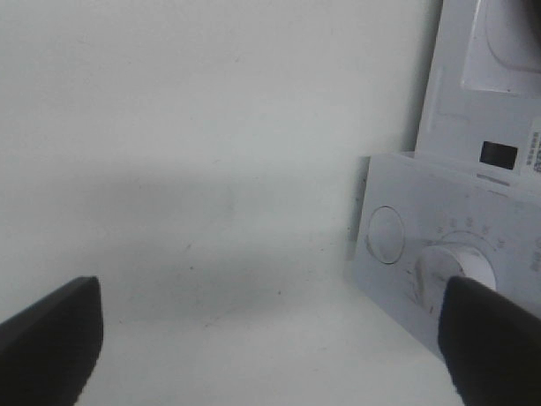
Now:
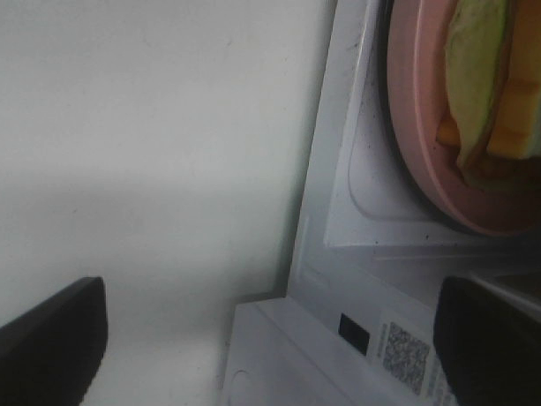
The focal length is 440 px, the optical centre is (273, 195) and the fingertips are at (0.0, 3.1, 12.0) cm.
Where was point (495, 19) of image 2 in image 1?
out of view
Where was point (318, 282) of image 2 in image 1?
[454, 124]
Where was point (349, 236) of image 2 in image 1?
[486, 82]
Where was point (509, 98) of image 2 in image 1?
out of view
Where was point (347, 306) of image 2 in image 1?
[489, 133]
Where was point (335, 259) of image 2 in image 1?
[474, 95]
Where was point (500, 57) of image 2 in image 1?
out of view
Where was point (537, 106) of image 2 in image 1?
out of view
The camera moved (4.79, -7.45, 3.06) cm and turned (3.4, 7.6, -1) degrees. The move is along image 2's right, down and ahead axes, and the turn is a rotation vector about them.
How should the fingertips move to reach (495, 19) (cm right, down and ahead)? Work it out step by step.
Same point in image 1: out of view, so can't triangulate
Estimated depth ≈ 23.8 cm
Right of the camera ≈ 11.9 cm
Down from the camera ≈ -9.4 cm
Offset = (right, down, depth) - fingertips = (11.9, -9.4, 23.8) - (0.0, 3.1, 12.0) = (11.9, -12.5, 11.8) cm
Between the fingers? no
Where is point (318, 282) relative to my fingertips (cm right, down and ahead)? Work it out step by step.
Same point in image 1: (454, 124)
Lens distortion: small
With the camera's turn undone = (454, 124) rotated by (-3.4, -7.6, 1) degrees = (389, 156)
Shift in y = 156 - 282 = -126 px
Pixels from centre = 156 - 195 = -39 px
Depth = (focal length · move down - pixels from centre · move ahead) / shift = (440 · (-7.45) - (-39) · 3.06) / (-126) = (-3278 - (-119.34)) / (-126) = -3158.66 / (-126) = 25.1 cm
Right of the camera = (x - centre x) · depth / focal length = (318 - 273) · 25.1 / 440 = 2.6 cm
Down from the camera = (y - centre y) · depth / focal length = (282 - 195) · 25.1 / 440 = 5.0 cm
Offset = (right, down, depth) - fingertips = (2.6, 5.0, 25.1) - (0.0, 3.1, 12.0) = (2.6, 1.9, 13.1) cm
Between the fingers? no
